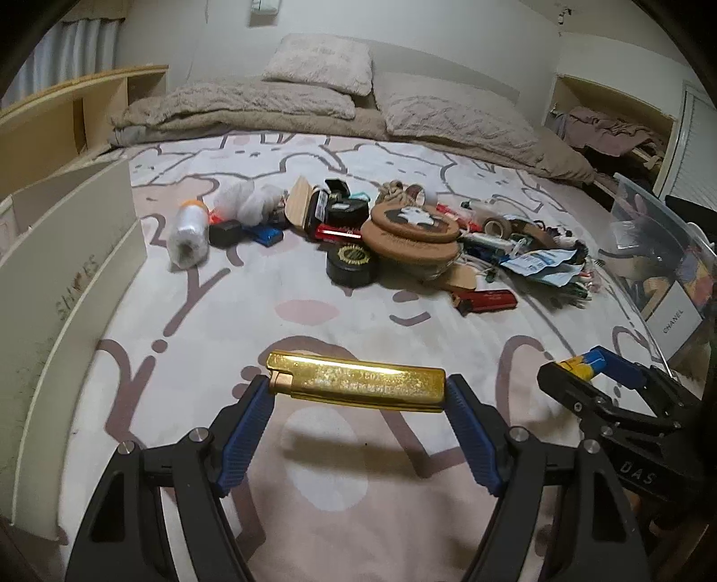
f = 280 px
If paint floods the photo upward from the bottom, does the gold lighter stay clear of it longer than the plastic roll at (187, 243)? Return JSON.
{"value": "no"}

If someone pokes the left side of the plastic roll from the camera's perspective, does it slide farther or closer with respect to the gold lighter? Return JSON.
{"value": "closer"}

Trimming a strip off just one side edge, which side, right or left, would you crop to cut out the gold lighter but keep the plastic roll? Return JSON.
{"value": "right"}

